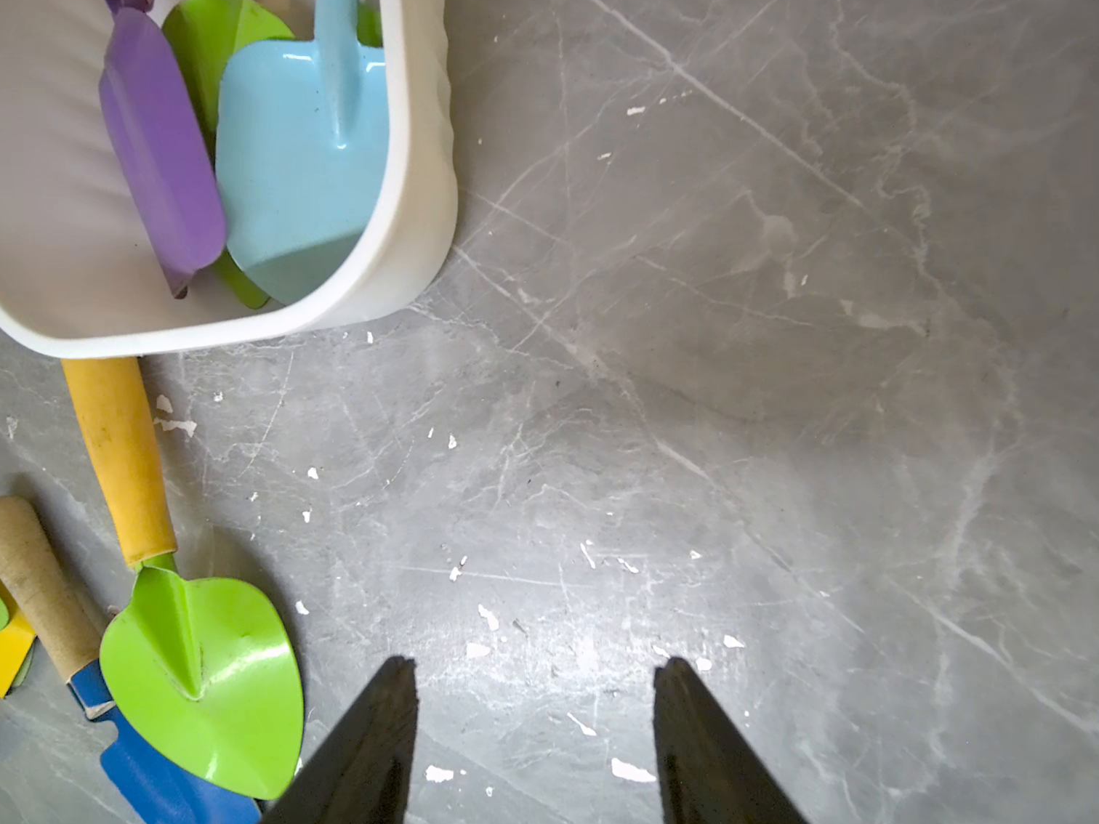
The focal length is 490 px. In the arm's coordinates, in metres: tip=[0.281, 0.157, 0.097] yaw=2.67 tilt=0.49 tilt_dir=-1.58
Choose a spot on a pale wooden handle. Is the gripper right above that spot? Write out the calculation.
Pale wooden handle: pixel (5, 533)
Going straight down, the gripper lands at: (585, 541)
Error right in the image: about -0.266 m
Error up in the image: about -0.010 m
Image right, in the arm's axes = (cos(yaw), sin(yaw)) = (cos(2.67), sin(2.67)) = (-0.891, 0.454)
Image up, in the arm's axes = (-sin(yaw), cos(yaw)) = (-0.454, -0.891)
Move = error right * image right + error up * image up = -0.266 * (-0.891, 0.454) + (-0.010) * (-0.454, -0.891) = (0.242, -0.112) m
Target = tip + move = (0.281, 0.157) + (0.242, -0.112) = (0.523, 0.045) m
Length of the move = sqrt(0.242^2 + (-0.112)^2) = 0.267 m
Lined up (within 0.02 m)? 0.267 >= 0.02, so no
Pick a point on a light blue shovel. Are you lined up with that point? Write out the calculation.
Light blue shovel: pixel (305, 115)
Going straight down, the gripper lands at: (585, 541)
Error right in the image: about -0.097 m
Error up in the image: about 0.144 m
Image right, in the arm's axes = (cos(yaw), sin(yaw)) = (cos(2.67), sin(2.67)) = (-0.891, 0.454)
Image up, in the arm's axes = (-sin(yaw), cos(yaw)) = (-0.454, -0.891)
Move = error right * image right + error up * image up = -0.097 * (-0.891, 0.454) + 0.144 * (-0.454, -0.891) = (0.021, -0.172) m
Target = tip + move = (0.281, 0.157) + (0.021, -0.172) = (0.302, -0.015) m
Length of the move = sqrt(0.021^2 + (-0.172)^2) = 0.173 m
Lined up (within 0.02 m)? 0.173 >= 0.02, so no
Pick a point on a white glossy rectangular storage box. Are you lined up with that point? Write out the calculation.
White glossy rectangular storage box: pixel (58, 264)
Going straight down, the gripper lands at: (585, 541)
Error right in the image: about -0.183 m
Error up in the image: about 0.094 m
Image right, in the arm's axes = (cos(yaw), sin(yaw)) = (cos(2.67), sin(2.67)) = (-0.891, 0.454)
Image up, in the arm's axes = (-sin(yaw), cos(yaw)) = (-0.454, -0.891)
Move = error right * image right + error up * image up = -0.183 * (-0.891, 0.454) + 0.094 * (-0.454, -0.891) = (0.120, -0.167) m
Target = tip + move = (0.281, 0.157) + (0.120, -0.167) = (0.401, -0.010) m
Length of the move = sqrt(0.120^2 + (-0.167)^2) = 0.206 m
Lined up (within 0.02 m)? 0.206 >= 0.02, so no
